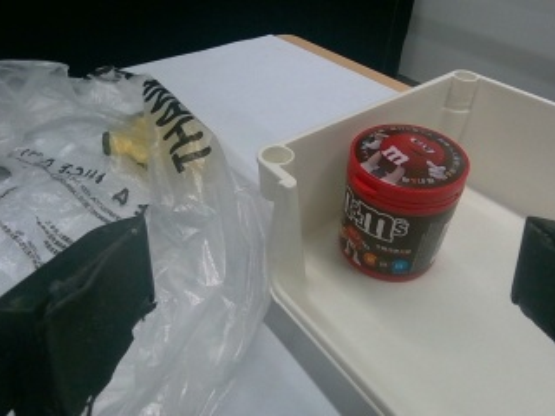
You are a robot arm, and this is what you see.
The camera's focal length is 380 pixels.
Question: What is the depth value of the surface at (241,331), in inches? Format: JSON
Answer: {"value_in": 7.0}

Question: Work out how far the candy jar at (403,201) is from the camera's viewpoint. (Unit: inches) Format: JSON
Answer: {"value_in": 7.3}

